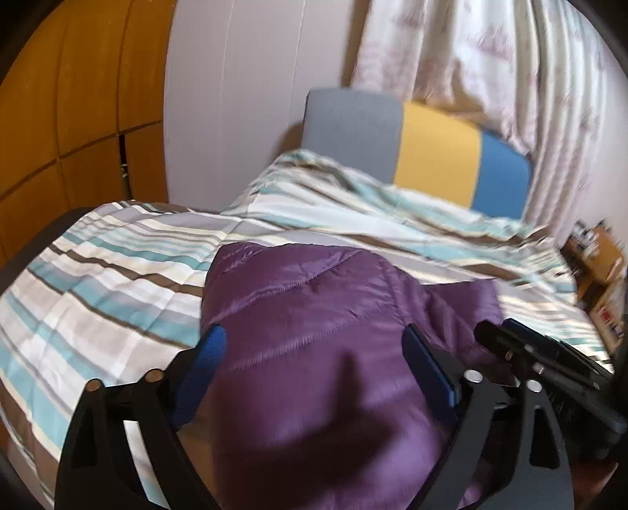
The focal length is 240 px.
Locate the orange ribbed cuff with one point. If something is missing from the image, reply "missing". missing
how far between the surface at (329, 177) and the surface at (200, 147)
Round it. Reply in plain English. Approximately 94 cm.
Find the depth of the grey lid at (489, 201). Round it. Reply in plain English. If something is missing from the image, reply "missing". missing
